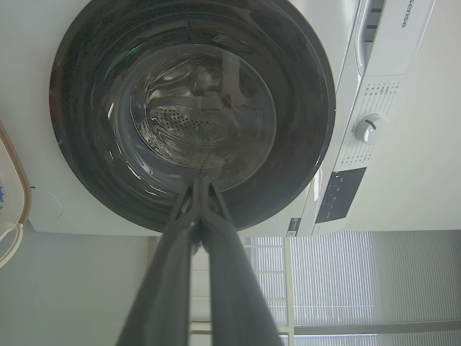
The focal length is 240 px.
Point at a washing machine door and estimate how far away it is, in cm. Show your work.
Location: (312, 120)
Edges: (51, 116), (334, 116)
Size in the image = 334 - 51 = 283 px
Physical size ≈ 49.4 cm
Distance = focal length · physical size / size in the image = 240 · 49.4 / 283 = 41.9 cm
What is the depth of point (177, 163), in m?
0.548
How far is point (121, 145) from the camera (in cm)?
48.5
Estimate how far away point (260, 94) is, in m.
0.437
